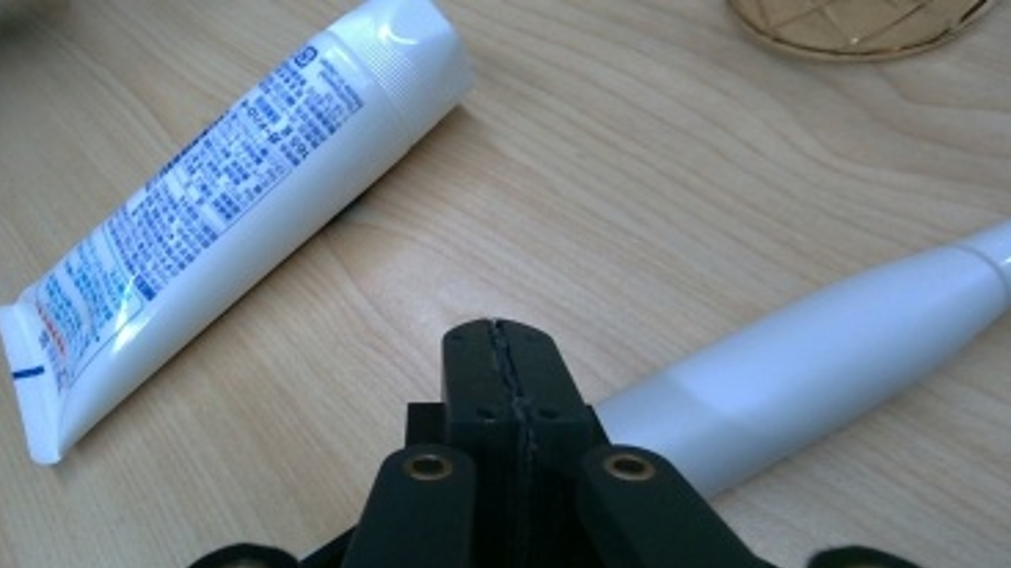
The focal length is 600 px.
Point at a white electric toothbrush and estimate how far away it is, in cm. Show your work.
Location: (855, 348)
Opposite edges: (804, 300), (862, 412)
Size in pixels = sqrt((862 - 804)^2 + (412 - 300)^2) = 126 px
True size ≈ 2.4 cm
Distance = focal length * true size / size in pixels = 600 * 2.4 / 126 = 11.4 cm
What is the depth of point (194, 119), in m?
0.22
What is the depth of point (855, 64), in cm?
16.0
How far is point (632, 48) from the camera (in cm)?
18.2
